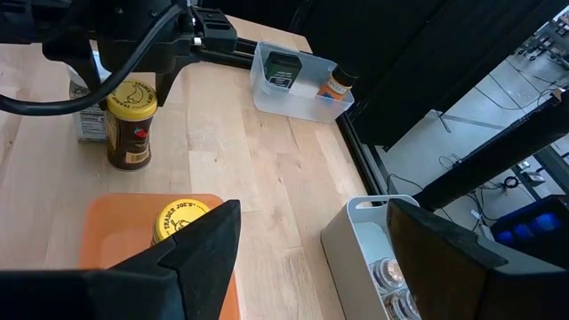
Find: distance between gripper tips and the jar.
Approx. 25.6 cm
